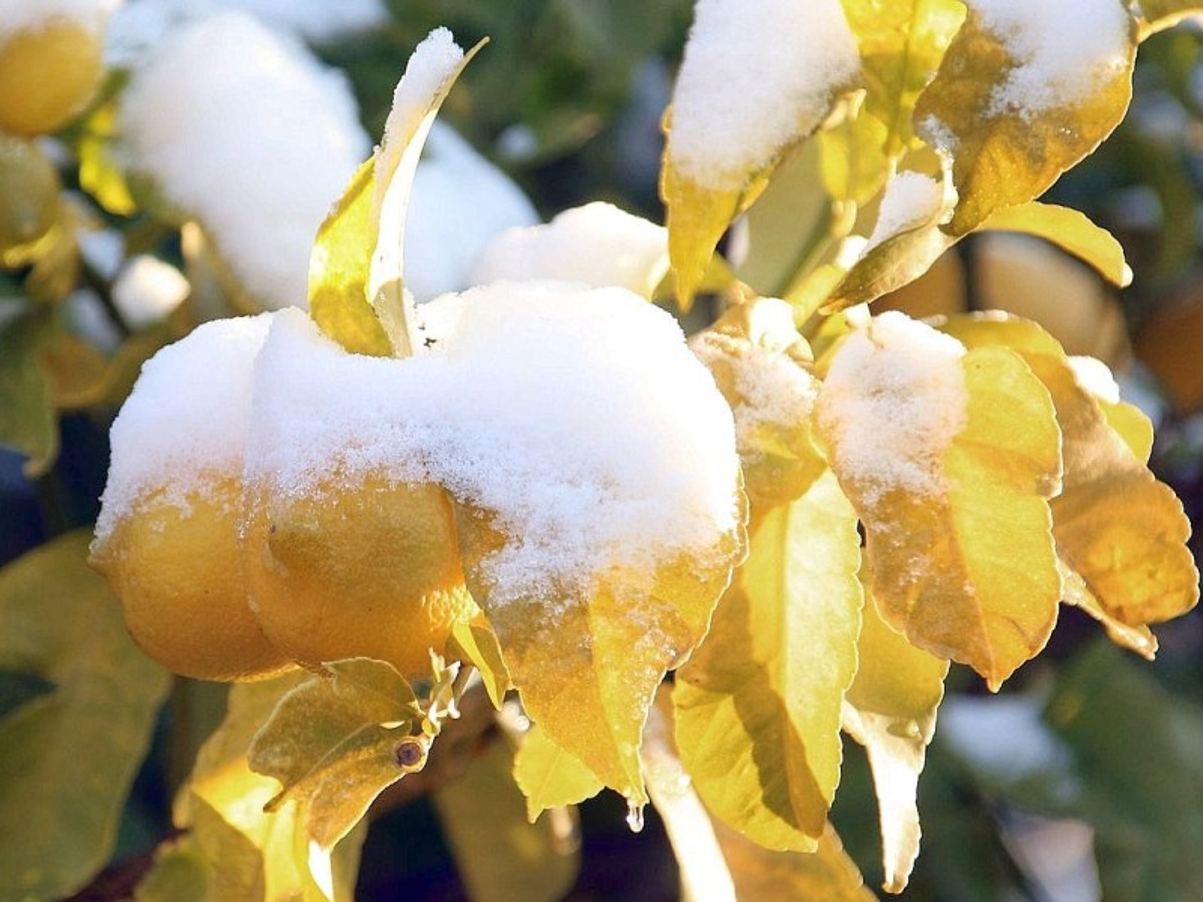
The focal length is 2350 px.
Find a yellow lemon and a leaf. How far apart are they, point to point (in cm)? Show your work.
Yellow lemon: pixel (357, 572), depth ≈ 52.8 cm
Leaf: pixel (778, 674), depth ≈ 61.0 cm
Offset in the image plane ≈ 10.5 cm
Depth offset = 61.0 − 52.8 = 8.2 cm
Total distance = √(offset in the image plane² + depth offset²) = √(10.5² + 8.2²) = 13.3 cm
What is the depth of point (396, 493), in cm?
52.9
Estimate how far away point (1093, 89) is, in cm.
57.6
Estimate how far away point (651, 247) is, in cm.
69.7
